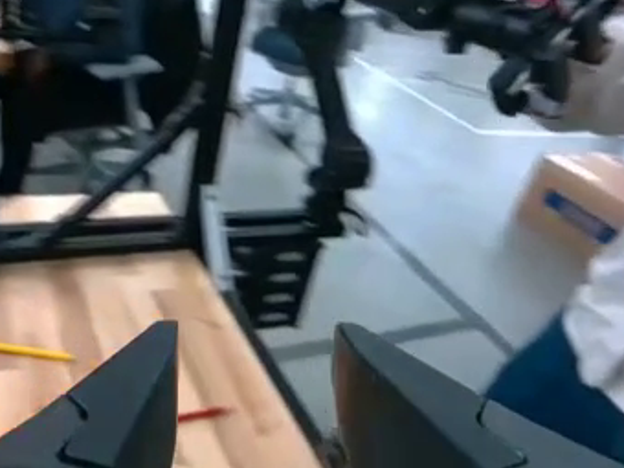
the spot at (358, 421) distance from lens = 9.4 centimeters
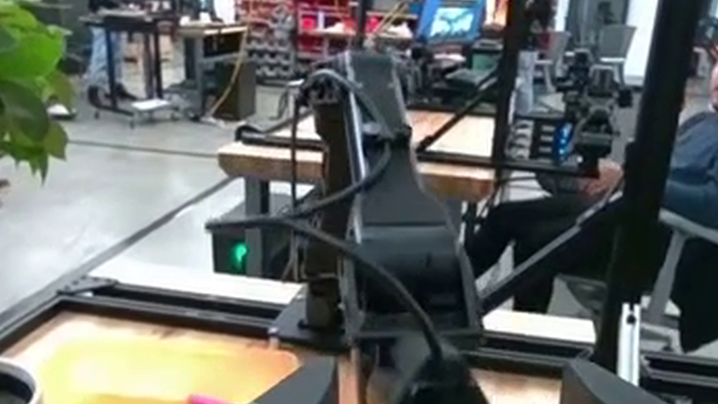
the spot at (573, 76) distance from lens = 254.8 centimeters
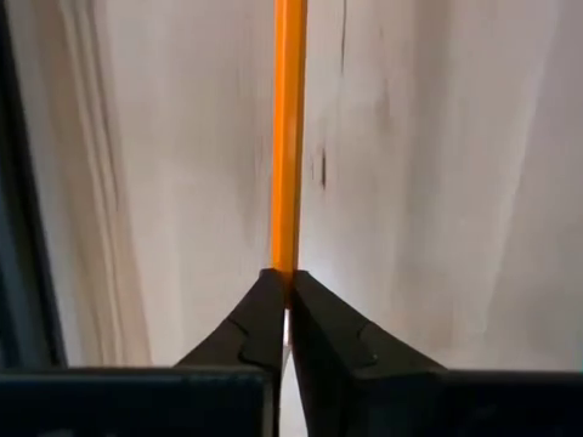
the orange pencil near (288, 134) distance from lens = 8.7 centimeters
